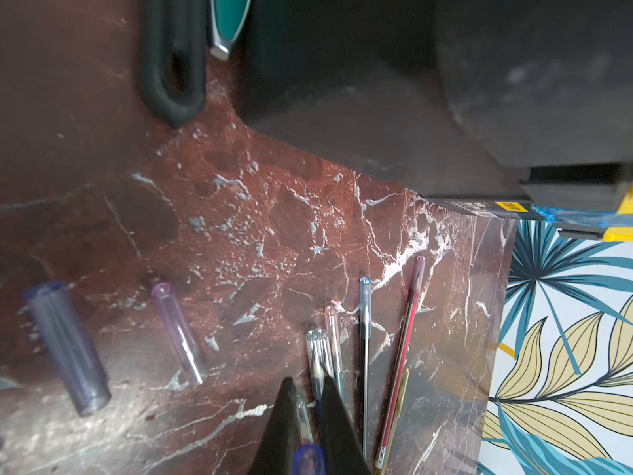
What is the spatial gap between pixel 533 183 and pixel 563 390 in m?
0.749

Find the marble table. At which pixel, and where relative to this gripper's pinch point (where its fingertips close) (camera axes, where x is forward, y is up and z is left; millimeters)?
(257, 230), offset (50, 54, 29)

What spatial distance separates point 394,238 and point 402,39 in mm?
200

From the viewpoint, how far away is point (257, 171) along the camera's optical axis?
0.141m

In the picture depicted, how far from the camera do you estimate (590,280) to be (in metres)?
0.605

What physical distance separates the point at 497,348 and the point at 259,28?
829mm

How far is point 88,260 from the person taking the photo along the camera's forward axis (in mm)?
95

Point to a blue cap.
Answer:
(309, 459)

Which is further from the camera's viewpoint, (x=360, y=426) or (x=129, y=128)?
(x=360, y=426)

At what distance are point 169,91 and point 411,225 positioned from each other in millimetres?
235

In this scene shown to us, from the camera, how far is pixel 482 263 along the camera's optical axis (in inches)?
18.66

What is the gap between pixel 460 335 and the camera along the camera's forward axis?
0.431 metres

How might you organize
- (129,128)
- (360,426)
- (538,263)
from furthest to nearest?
(538,263) > (360,426) > (129,128)

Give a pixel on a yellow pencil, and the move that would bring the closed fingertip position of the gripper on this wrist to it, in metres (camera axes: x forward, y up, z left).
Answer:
(401, 394), offset (0.185, -0.103, -0.091)

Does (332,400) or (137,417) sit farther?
(137,417)

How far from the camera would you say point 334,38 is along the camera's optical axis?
0.078 metres

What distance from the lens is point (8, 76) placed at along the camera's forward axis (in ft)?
0.254

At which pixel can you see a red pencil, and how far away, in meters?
(408,320), 0.279 meters

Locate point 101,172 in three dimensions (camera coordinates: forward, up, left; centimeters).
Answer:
(9.5, 2.2, 7.9)

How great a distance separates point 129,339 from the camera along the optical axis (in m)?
0.107

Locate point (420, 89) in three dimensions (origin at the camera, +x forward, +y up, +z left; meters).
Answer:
(0.071, 0.037, -0.027)
